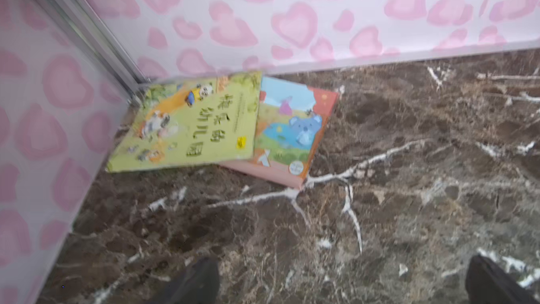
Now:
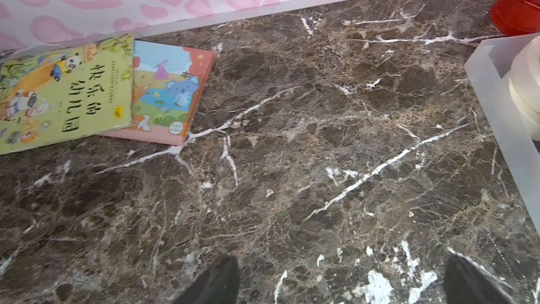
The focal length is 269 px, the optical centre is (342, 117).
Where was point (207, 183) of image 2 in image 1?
[326, 240]
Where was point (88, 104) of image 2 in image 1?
[213, 131]
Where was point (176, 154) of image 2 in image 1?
[292, 198]
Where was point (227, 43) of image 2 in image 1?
[350, 86]
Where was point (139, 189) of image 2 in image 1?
[249, 234]
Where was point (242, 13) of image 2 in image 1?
[362, 60]
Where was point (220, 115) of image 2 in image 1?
[341, 160]
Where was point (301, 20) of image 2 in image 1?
[427, 70]
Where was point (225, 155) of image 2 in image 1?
[347, 209]
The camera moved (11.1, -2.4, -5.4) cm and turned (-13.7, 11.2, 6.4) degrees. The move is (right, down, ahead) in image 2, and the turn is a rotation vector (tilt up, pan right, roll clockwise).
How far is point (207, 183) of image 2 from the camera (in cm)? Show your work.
Match in image 1: (326, 240)
Lens distortion: small, but non-square pixels can throw off triangulation
Depth by eye ≈ 35.1 cm
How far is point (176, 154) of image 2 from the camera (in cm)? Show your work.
Match in image 1: (292, 198)
Lens distortion: small
Without the rotation = (292, 198) rotated by (13.7, -11.2, -6.4) degrees = (244, 142)
Disparity in x = 244 - 176 = 68 px
Pixels from centre = 244 - 342 = -98 px
Depth = (focal length * move right - pixels from centre * move ahead) / disparity = (269 * 11.1 - (-98) * (-5.4)) / 68 = (2985.9 - 529.2) / 68 = 2456.7 / 68 = 36.1 cm
